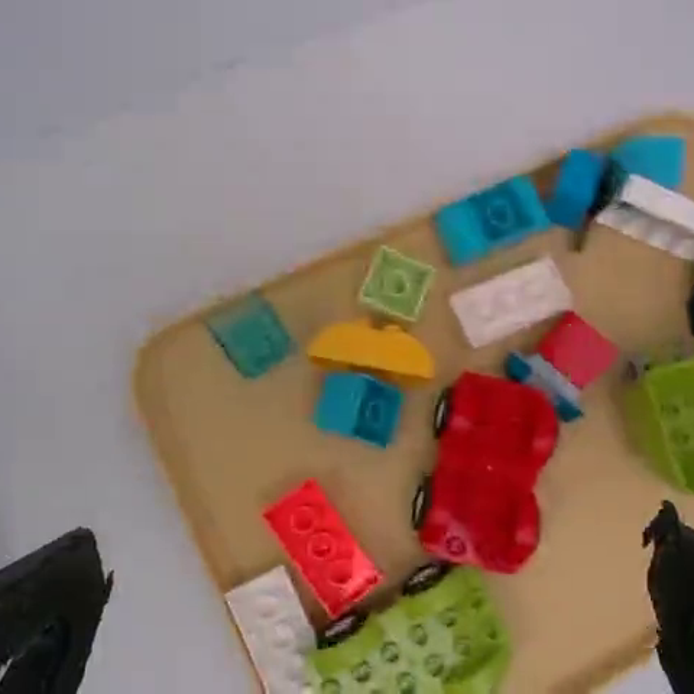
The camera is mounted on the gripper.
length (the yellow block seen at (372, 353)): 6.2 centimeters
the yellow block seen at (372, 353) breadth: 2.3 centimeters
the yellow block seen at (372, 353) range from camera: 28.6 centimeters
